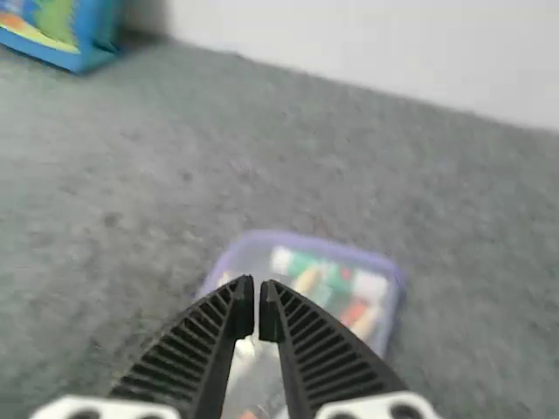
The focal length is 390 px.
How long would a straight line from the box at <61, 30> to the pouch at <367, 271> be?
[A] 32.0 cm
[B] 105.4 cm
[C] 47.6 cm
[D] 70.9 cm
=> C
How long would a straight line from the point at <495, 341> to the point at <132, 41> be?
[A] 34.9 cm
[B] 57.9 cm
[C] 96.2 cm
[D] 21.0 cm
=> B
How long would a straight line from the point at <102, 200> to the point at <507, 360> be?
[A] 33.8 cm
[B] 21.0 cm
[C] 54.3 cm
=> A
How long would a straight line from the point at <282, 42> to the point at <462, 83> be?
[A] 6.8 cm
[B] 41.8 cm
[C] 22.8 cm
[D] 12.4 cm
=> C
Say the depth of the pouch at <367, 271>.
[A] 63.0 cm
[B] 268.3 cm
[C] 30.5 cm
[D] 130.0 cm
=> C
So is the point at <132, 41> further from the camera than 80 cm, would you say?
[A] No
[B] Yes
=> A
distance camera the point at <507, 360>
[A] 26.0 cm
[B] 49.2 cm
=> A
